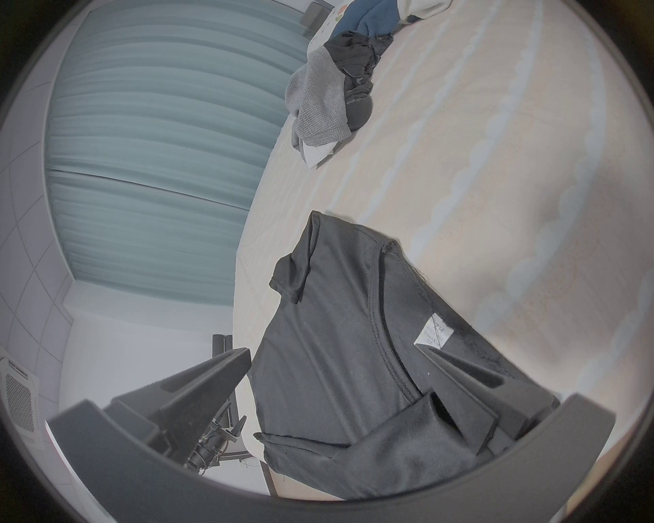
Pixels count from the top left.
At what distance from the camera does the point at [388, 237] appear, in cm? 16.8
Tell me how far into the scene the point at [172, 207] sits, measured from the camera. (Unit: cm) 122.6
The point at [450, 172] and the point at [174, 187]: which of them is farther from the lens? point at [174, 187]
i need the depth for the point at [267, 143]
(Unit: cm) 118.2
i need the depth for the point at [199, 308]
(Unit: cm) 198.1
what's the real distance the point at [172, 207] to the point at [388, 237]
(Unit: cm) 184.3
Work out how far the point at [311, 280] is from the camera's viewpoint. (Unit: cm) 26.8
